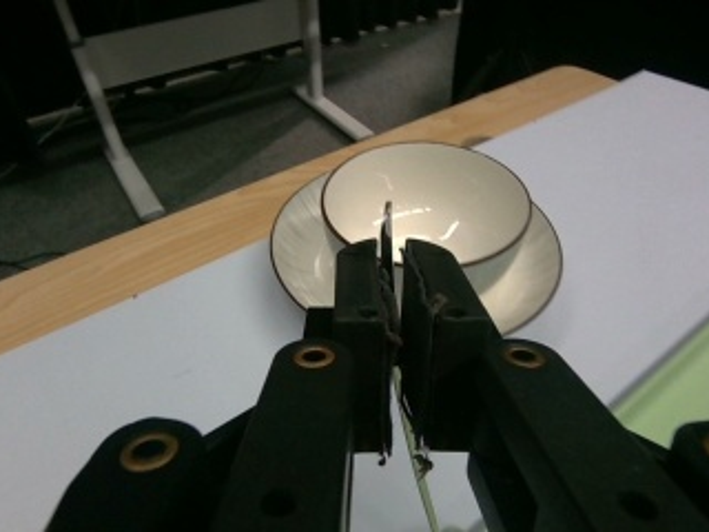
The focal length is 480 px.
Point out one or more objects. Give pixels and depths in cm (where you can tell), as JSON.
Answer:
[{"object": "saucer", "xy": [302, 251], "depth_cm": 31.9}, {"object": "thin handle", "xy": [386, 227]}, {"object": "white bowl", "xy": [424, 202], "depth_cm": 31.3}]

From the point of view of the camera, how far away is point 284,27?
1.640 metres

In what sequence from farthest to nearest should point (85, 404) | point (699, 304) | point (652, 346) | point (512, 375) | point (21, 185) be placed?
point (21, 185)
point (699, 304)
point (652, 346)
point (85, 404)
point (512, 375)

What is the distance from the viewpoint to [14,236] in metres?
1.317

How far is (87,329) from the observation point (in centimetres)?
29.3

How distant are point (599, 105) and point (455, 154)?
298mm

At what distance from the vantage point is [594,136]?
0.458 metres

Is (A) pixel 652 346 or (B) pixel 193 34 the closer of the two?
(A) pixel 652 346

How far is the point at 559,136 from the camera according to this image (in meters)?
0.458

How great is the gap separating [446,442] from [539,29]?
1535 mm

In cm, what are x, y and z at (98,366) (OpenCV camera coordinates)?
(-14.8, 5.8, 27.4)

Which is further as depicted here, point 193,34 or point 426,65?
point 426,65

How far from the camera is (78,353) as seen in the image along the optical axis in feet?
0.921

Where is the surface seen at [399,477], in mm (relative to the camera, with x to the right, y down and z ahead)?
(21, 101, 228)

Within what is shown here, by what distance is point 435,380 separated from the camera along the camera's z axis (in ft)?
0.264

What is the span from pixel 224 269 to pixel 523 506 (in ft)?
0.958

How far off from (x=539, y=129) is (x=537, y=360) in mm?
447

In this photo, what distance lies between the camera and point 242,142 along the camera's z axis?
5.439 feet
